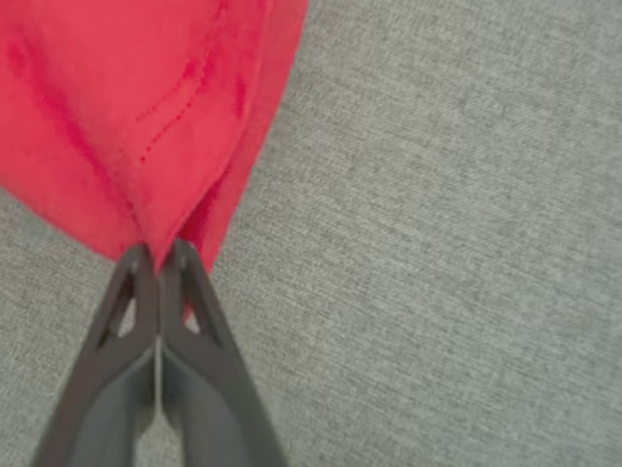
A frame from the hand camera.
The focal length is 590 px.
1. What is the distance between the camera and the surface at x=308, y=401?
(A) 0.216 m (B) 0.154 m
(B) 0.154 m
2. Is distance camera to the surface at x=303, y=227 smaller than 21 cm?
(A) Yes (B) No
(A) Yes
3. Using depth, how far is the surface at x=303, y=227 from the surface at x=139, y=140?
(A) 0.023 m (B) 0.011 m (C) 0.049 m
(C) 0.049 m
